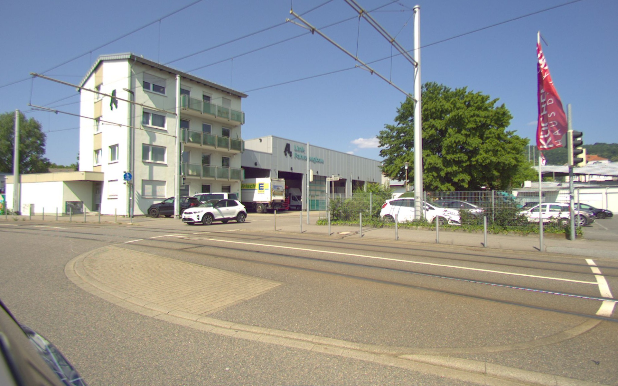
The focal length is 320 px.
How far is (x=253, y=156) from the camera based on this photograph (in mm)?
34531

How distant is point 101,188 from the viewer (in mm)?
26742

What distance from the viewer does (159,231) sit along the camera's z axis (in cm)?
1524

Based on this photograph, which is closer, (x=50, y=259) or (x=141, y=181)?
(x=50, y=259)

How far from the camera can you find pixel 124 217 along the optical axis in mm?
23957

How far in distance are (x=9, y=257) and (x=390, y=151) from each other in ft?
89.6

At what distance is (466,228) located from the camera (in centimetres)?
1262

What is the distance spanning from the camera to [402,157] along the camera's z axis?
2896 cm

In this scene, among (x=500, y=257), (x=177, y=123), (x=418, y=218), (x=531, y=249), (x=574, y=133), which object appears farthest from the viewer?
(x=177, y=123)

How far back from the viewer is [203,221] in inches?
715

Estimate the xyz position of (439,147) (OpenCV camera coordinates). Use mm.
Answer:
(12573, -4033, 29872)

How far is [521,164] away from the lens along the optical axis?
26.3 m

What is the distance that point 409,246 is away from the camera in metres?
10.0

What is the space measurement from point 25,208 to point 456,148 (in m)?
36.7

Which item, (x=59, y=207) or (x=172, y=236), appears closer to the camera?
(x=172, y=236)

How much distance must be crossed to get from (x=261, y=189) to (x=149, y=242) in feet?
73.9

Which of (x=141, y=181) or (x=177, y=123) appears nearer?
(x=177, y=123)

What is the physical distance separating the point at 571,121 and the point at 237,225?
16205 mm

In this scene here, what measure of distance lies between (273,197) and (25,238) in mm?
22037

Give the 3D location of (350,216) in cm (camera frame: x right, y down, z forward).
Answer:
(243, 125, 1704)

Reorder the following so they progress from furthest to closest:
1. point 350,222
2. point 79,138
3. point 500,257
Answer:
point 79,138
point 350,222
point 500,257

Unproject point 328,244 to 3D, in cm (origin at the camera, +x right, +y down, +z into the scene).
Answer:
(78, 165, 1036)

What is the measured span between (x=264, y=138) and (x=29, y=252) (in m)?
29.8
